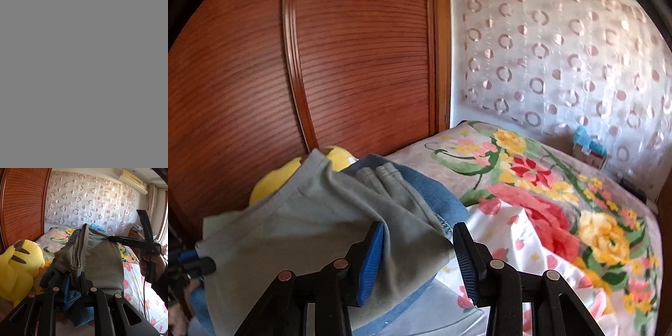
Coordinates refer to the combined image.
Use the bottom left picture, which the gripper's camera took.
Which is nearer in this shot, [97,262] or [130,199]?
[97,262]

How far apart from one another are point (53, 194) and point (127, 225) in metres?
1.984

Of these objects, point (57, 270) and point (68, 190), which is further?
point (68, 190)

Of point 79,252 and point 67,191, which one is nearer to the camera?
point 79,252

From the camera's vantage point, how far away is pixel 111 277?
13.7 centimetres

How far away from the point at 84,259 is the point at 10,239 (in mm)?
596

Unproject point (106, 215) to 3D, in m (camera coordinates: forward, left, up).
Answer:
(1.745, -0.551, 0.873)

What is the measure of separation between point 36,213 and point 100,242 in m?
0.840

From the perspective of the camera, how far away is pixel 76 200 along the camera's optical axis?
1.535 metres

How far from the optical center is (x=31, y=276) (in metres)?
0.351

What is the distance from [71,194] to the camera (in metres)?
1.450

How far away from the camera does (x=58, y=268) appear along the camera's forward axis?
0.110 m

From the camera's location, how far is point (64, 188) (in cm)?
134.7

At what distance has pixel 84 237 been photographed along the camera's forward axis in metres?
0.197

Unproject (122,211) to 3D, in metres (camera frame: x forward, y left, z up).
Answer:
(1.635, -0.967, 0.995)

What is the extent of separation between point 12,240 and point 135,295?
786 millimetres

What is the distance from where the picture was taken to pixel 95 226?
1.832 metres
